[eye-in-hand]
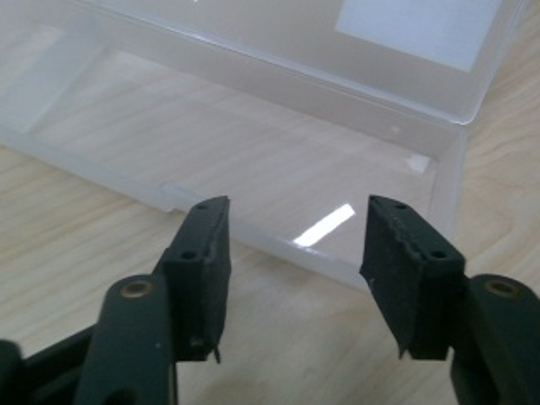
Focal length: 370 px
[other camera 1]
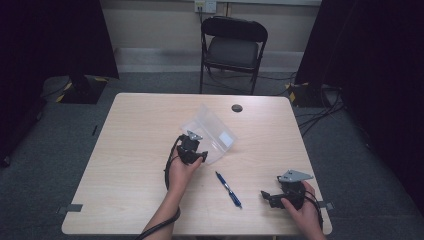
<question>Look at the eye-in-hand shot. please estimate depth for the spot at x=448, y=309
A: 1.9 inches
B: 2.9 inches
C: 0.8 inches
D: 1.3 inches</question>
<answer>B</answer>
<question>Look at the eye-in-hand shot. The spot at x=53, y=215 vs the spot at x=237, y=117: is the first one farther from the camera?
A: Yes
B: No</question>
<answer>B</answer>
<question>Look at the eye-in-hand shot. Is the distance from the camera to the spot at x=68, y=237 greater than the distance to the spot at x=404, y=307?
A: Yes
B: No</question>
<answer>A</answer>
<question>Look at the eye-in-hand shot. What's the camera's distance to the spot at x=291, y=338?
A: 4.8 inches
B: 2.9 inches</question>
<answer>A</answer>
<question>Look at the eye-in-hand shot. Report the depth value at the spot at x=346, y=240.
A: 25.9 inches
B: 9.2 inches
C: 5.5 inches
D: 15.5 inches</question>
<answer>C</answer>
